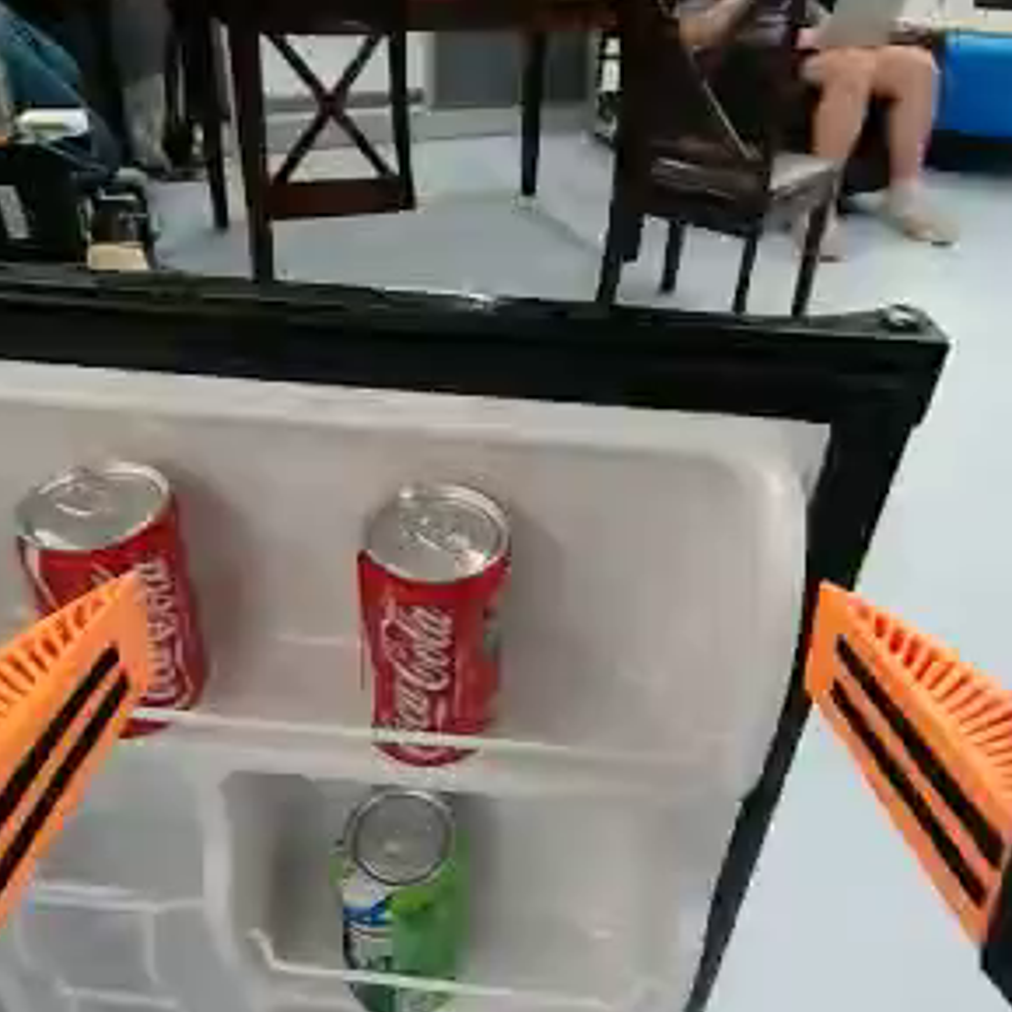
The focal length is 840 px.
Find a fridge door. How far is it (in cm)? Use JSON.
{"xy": [355, 334], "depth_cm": 29.4}
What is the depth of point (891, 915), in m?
0.91
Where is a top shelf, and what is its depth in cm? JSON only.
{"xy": [611, 768], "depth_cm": 31.2}
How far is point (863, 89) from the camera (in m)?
2.62
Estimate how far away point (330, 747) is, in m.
0.33
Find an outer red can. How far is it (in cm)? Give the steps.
Location: (432, 635)
Edge pixels: (362, 625), (491, 625)
Span in the image = 491 − 362 = 129 px
Physical span ≈ 4.6 cm
Distance from the camera = focal length × physical span ÷ span in the image = 840 × 4.6 ÷ 129 = 30.0 cm
